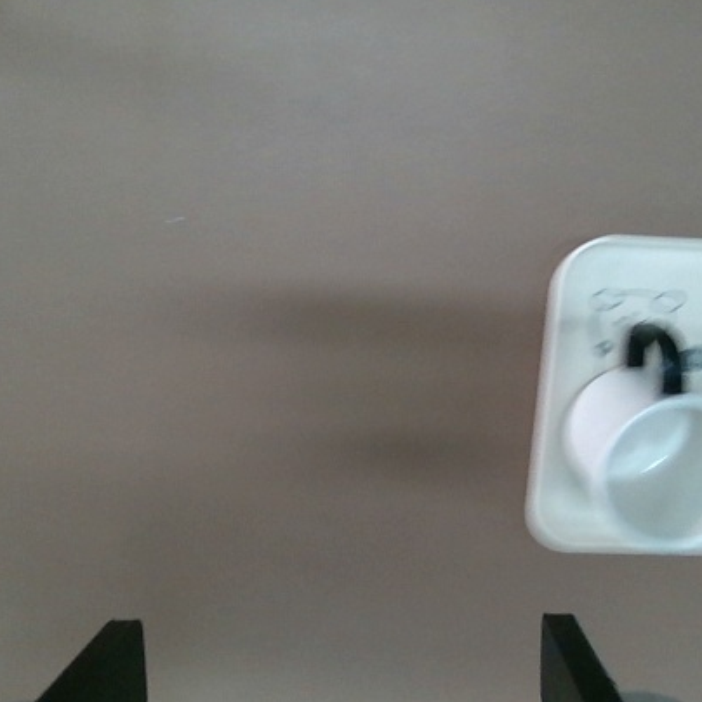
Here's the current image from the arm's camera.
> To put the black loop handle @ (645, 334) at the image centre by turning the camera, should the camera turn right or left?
right
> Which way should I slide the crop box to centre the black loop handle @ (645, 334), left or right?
right
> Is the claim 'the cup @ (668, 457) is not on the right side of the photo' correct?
no
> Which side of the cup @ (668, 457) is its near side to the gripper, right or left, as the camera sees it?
left
